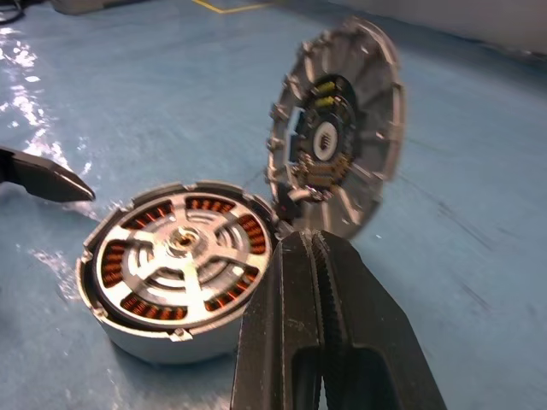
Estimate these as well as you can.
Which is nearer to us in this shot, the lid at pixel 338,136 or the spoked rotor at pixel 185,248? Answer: The lid is in front.
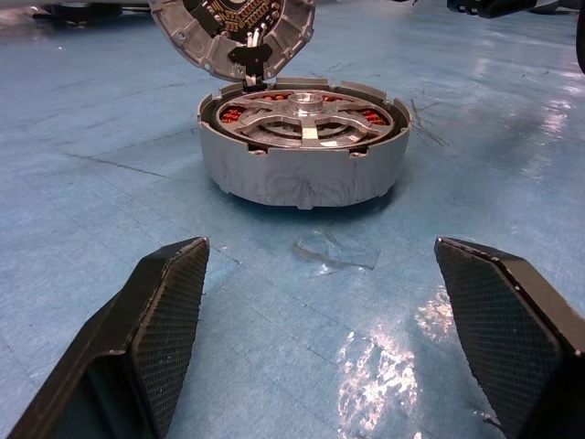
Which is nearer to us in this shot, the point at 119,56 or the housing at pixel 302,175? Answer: The housing at pixel 302,175 is in front.
